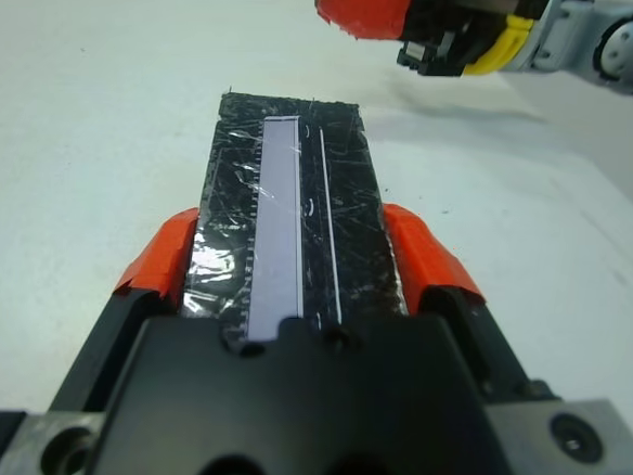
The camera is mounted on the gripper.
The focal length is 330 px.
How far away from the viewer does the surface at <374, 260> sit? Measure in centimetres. 10.4 cm
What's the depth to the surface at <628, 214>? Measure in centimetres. 20.3 cm
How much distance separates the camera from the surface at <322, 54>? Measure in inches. 10.9 in
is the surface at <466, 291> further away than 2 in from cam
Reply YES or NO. YES
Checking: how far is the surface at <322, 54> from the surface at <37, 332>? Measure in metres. 0.276 m
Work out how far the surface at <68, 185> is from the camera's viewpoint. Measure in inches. 4.7 in
